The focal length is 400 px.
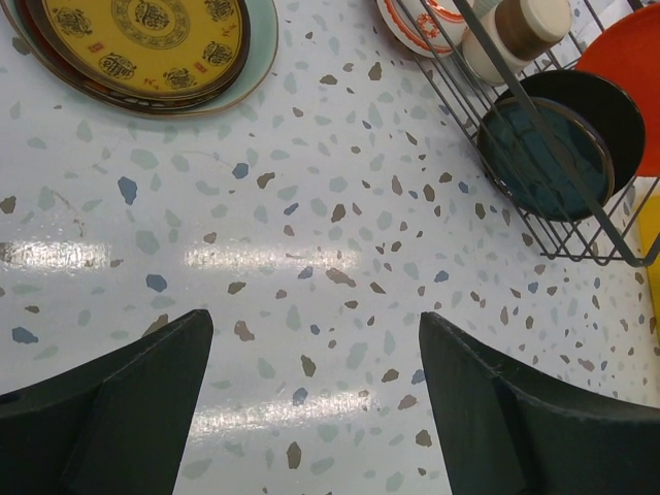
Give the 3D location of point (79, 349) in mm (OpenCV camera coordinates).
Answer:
(-177, 68, 274)

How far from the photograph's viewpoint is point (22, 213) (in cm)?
27.2

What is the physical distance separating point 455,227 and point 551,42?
0.20m

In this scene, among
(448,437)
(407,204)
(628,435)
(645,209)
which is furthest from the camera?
(645,209)

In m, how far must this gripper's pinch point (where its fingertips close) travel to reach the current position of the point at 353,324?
0.22

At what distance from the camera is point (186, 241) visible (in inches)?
12.35

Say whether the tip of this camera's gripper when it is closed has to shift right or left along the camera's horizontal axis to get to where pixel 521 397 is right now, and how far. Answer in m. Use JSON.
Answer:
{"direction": "right", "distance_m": 0.041}

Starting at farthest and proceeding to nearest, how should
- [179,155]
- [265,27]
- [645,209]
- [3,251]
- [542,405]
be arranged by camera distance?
[645,209], [265,27], [179,155], [3,251], [542,405]

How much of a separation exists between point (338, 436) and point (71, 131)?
319 mm

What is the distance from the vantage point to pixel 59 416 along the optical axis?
0.217 feet

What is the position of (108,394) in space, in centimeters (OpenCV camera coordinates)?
(-4.6, 2.9, 8.0)

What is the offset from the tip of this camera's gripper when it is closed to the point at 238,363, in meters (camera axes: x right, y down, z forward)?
(-0.069, 0.064, 0.168)

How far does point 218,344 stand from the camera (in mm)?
312

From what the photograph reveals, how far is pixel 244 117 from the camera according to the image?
0.35 m

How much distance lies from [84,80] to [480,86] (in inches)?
14.06

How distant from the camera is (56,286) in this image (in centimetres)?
27.3

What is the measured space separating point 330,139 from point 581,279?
0.37 m

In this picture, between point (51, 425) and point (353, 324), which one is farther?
point (353, 324)

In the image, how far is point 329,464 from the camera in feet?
1.10

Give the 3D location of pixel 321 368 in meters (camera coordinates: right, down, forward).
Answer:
(-0.013, 0.101, 0.344)

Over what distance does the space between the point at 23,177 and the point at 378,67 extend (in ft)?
1.09

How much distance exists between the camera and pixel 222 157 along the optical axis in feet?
1.10

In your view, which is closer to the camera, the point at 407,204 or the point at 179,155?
the point at 179,155

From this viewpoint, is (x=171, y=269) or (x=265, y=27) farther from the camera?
(x=265, y=27)

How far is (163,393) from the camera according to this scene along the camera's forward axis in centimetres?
10.6

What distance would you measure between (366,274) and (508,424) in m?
0.31

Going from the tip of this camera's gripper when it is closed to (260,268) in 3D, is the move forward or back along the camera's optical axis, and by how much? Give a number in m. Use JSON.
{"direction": "forward", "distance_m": 0.187}
